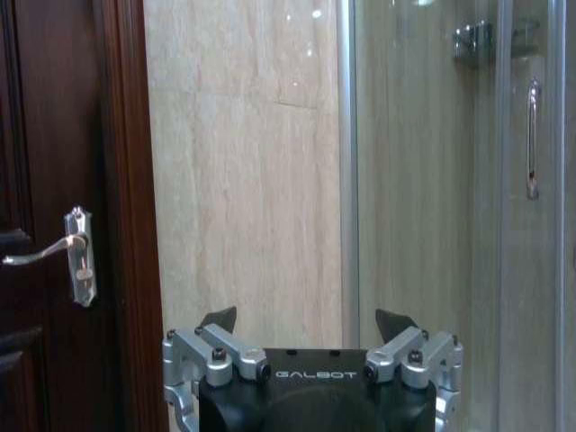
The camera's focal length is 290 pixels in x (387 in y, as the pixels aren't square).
Checking: how far is the surface at (x=559, y=325) from my camera right now? Answer in a sentence.
The estimated depth of the surface at (x=559, y=325) from the camera is 509 mm.

does the surface at (x=498, y=221) sit closer to the lens than the surface at (x=327, y=153) does
(yes/no)
yes

At what distance from the camera does the surface at (x=397, y=124) appear? Answer in a sentence.
The surface at (x=397, y=124) appears at a camera distance of 728 mm.

How far into the scene is the surface at (x=483, y=116), counting from the camera? Answer in a sentence.
Along the camera's viewing axis, the surface at (x=483, y=116) is 576 mm out.

How far does the camera sit from the surface at (x=464, y=223)? Answer in a sentence.
The distance between the lens and the surface at (x=464, y=223) is 613 mm.

What's the camera's distance to the surface at (x=100, y=395)? Answer in a sentence.
The depth of the surface at (x=100, y=395) is 606 mm.

